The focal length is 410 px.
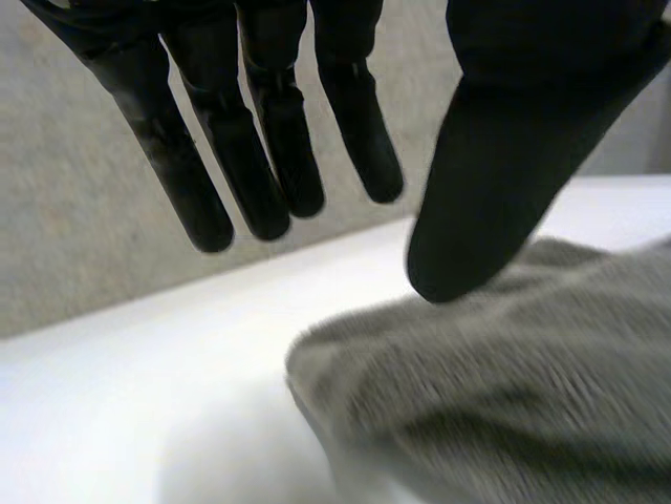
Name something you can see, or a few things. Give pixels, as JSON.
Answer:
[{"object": "towel", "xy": [502, 408]}]

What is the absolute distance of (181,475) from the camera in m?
0.30

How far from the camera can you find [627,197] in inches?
23.83

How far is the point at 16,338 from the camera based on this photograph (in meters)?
0.61

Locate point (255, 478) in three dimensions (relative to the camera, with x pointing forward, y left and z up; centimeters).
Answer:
(28.6, 5.7, -15.6)

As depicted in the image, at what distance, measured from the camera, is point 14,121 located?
582 millimetres

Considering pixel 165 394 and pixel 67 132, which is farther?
pixel 67 132

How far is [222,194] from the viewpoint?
70.7cm

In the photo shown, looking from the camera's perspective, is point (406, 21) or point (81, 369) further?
point (406, 21)

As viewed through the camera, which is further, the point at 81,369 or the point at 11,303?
the point at 11,303

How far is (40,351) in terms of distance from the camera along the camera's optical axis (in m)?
0.56

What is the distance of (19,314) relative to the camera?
0.62m

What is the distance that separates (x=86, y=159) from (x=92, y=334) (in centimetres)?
26.5

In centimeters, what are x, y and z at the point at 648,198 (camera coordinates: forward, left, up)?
(58.3, -44.6, 8.1)

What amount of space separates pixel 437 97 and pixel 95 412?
77.9cm

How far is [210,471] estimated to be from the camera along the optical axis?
0.30 m

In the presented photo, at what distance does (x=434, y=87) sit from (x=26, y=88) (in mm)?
692

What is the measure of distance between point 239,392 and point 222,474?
0.09 m
